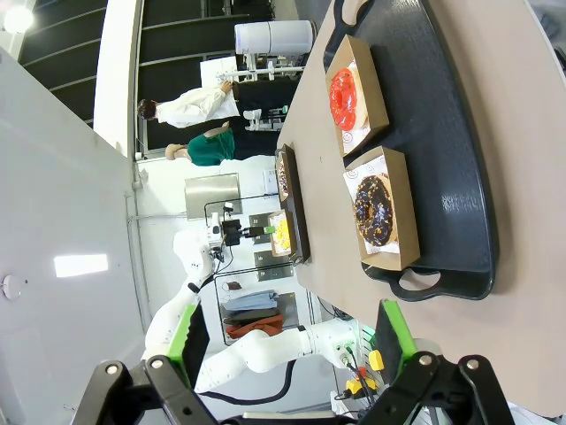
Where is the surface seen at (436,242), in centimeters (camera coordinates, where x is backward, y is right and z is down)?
(-32.0, 16.0, 2.4)

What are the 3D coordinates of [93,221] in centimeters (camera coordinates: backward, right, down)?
(-286.3, -197.6, 2.1)

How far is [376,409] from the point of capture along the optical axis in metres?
0.071

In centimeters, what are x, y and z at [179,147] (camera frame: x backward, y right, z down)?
(-320.3, -114.2, -76.2)

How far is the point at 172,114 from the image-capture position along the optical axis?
2330mm

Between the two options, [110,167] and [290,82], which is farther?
[110,167]

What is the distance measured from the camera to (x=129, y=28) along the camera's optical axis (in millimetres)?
3770

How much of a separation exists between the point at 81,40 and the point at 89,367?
4.366 meters

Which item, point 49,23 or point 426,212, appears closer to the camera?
point 426,212

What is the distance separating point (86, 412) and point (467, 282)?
0.964 feet

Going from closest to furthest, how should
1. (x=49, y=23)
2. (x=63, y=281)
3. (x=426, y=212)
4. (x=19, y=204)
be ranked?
(x=426, y=212), (x=19, y=204), (x=63, y=281), (x=49, y=23)

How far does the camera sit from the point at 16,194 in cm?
167.0

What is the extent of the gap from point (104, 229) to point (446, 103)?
11.650 ft

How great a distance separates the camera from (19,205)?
1.691 m

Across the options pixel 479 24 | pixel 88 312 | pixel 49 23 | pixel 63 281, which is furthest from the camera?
pixel 49 23

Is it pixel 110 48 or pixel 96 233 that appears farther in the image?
pixel 110 48

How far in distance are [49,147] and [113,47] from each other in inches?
98.60

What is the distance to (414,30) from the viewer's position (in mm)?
283

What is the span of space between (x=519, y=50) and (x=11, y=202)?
2.501 meters

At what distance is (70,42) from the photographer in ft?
11.455

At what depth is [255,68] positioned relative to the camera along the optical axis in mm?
3306

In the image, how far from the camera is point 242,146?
3049 mm

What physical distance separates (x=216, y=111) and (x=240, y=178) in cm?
204.1
